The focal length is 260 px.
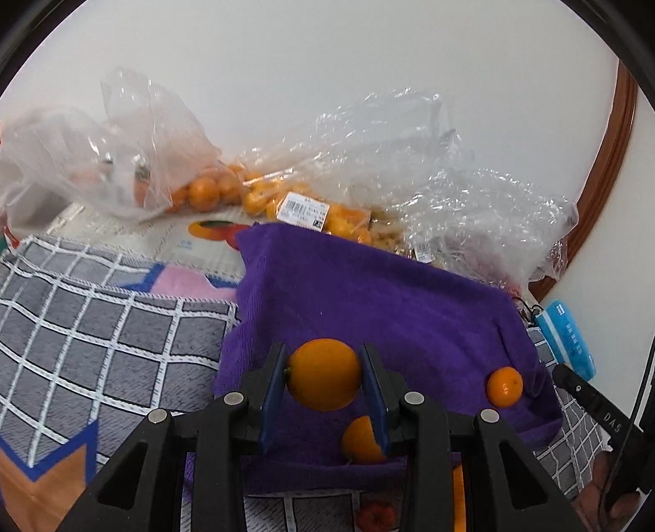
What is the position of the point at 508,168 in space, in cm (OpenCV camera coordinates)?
(33.6, -18.8, 36.8)

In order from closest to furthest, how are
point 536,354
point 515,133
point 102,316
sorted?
1. point 102,316
2. point 536,354
3. point 515,133

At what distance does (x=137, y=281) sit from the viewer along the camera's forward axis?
0.556 feet

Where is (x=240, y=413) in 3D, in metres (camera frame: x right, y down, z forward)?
(-0.027, 0.045, 0.067)

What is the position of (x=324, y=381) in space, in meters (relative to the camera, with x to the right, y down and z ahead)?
(-0.001, 0.046, 0.096)

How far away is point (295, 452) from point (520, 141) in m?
0.549

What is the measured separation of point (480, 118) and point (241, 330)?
0.446 metres

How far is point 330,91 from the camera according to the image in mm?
293

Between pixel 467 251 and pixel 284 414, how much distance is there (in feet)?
0.960

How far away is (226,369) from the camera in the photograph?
0.392 feet

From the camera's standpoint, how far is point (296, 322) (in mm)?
191

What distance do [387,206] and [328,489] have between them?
30.5cm

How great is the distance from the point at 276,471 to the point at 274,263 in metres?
0.145

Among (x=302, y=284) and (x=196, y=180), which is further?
(x=196, y=180)

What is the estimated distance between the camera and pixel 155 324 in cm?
15.1

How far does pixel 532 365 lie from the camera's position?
0.712ft

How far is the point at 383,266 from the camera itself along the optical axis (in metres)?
0.262

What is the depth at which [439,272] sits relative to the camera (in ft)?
0.917

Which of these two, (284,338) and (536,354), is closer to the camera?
(284,338)

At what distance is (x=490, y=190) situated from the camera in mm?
268

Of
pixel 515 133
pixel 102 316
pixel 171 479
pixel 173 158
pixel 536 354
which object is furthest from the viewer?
pixel 515 133

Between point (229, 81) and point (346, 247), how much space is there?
0.280m

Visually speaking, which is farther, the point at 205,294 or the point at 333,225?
the point at 333,225
